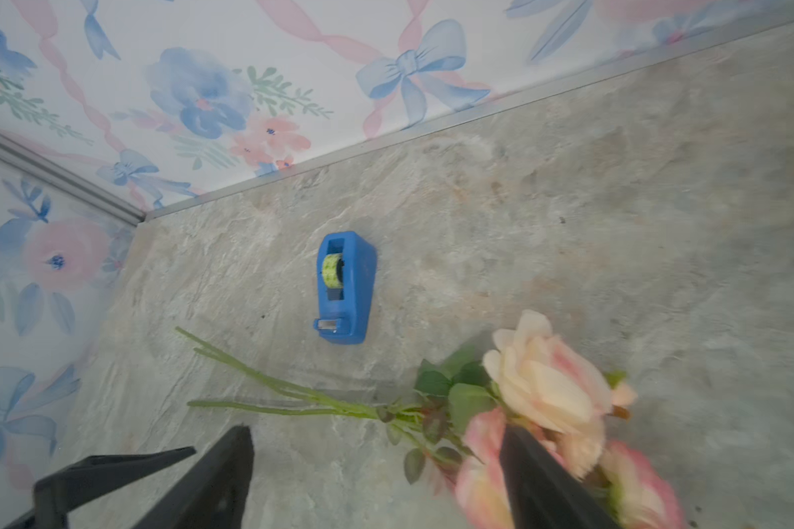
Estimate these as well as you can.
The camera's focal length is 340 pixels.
Would a 5 centimeters slot accommodate the blue dispenser widthwise?
A: No B: Yes

A

Give the 3D distance separating the tape at (334,259) and the blue dispenser at (344,303).
A: 10.1 centimeters B: 4.8 centimeters

B

For my depth test, please say which of the bouquet and the tape is the farther object.
A: the bouquet B: the tape

B

What's the camera depth reading for the blue dispenser?
A: 75.0 centimeters B: 38.2 centimeters C: 19.4 centimeters D: 9.9 centimeters

B

